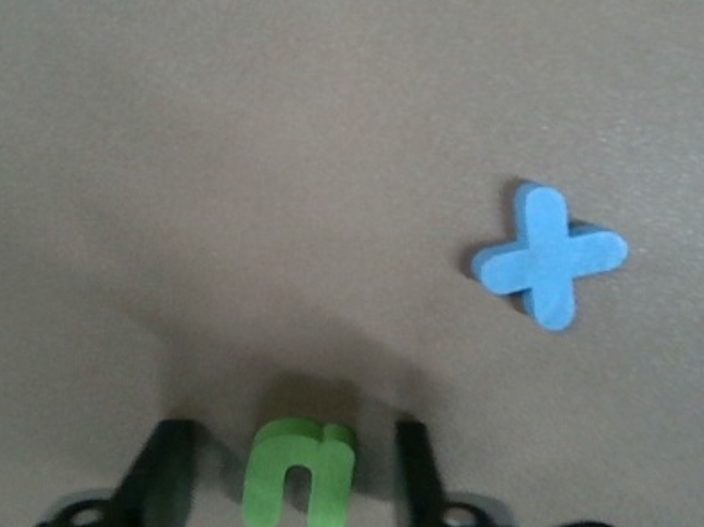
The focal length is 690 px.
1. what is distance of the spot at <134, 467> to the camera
About 5.5 in.
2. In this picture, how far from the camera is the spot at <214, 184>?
About 5.5 in.
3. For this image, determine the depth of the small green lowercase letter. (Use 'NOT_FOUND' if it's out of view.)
About 5.8 in.
